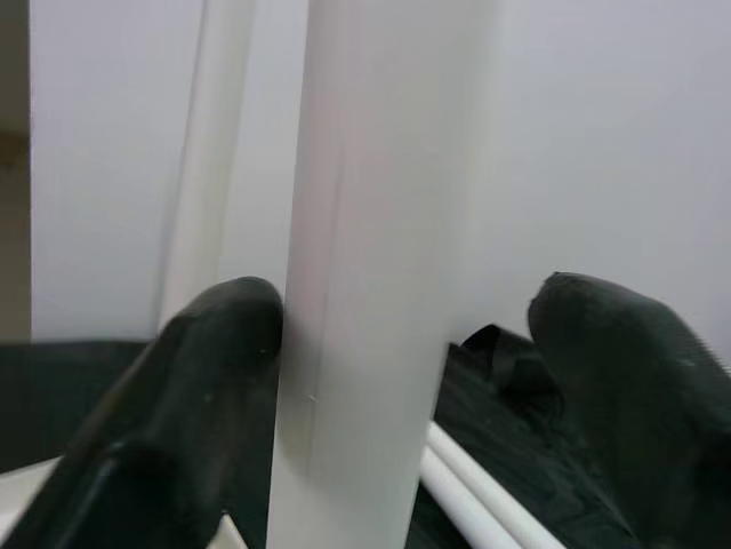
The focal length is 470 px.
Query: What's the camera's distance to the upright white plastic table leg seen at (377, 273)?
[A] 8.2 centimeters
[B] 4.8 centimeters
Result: A
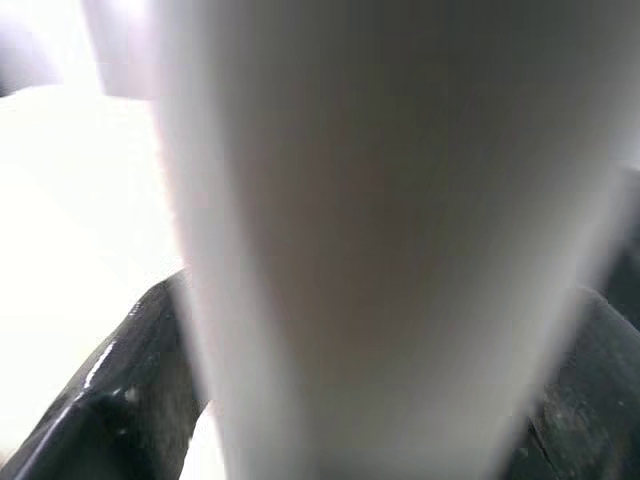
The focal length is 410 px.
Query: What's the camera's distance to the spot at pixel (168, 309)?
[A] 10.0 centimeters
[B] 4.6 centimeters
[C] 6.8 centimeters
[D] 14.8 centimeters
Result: C
